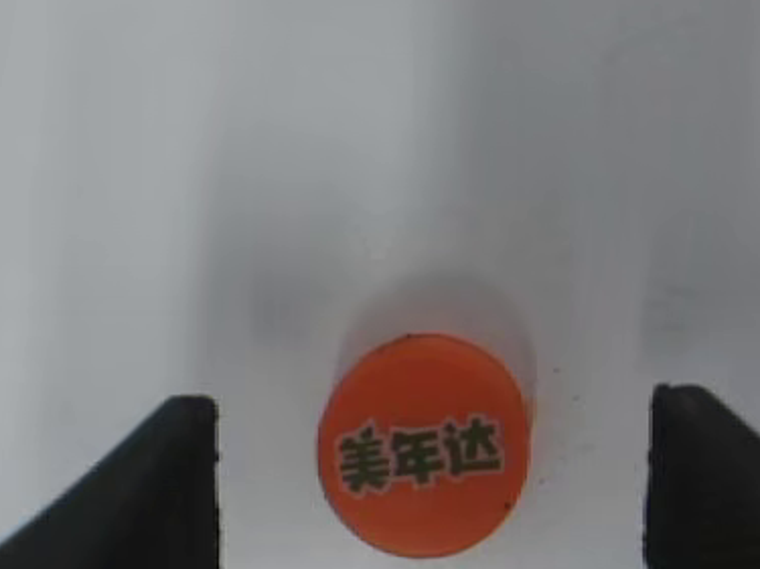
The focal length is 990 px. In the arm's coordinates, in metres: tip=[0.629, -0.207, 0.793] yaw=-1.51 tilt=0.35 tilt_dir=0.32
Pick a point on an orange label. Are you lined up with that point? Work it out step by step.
Orange label: at (424, 434)
Spot straight below the gripper: (444, 431)
Gap right in the image ~ -0.003 m
Gap up in the image ~ 0.000 m
Image right, in the arm's axes = (cos(yaw), sin(yaw)) = (cos(-1.51), sin(-1.51)) = (0.061, -0.998)
Image up, in the arm's axes = (-sin(yaw), cos(yaw)) = (0.998, 0.061)
Move = gap right * image right + gap up * image up = -0.003 * (0.061, -0.998) + 0.000 * (0.998, 0.061) = (0.000, 0.003) m
New position = tip + move = (0.629, -0.207) + (0.000, 0.003) = (0.629, -0.204) m
Length of the move = sqrt(0.000**2 + 0.003**2) = 0.003 m
Lined up (within 0.02 m)? 0.003 < 0.02, so yes
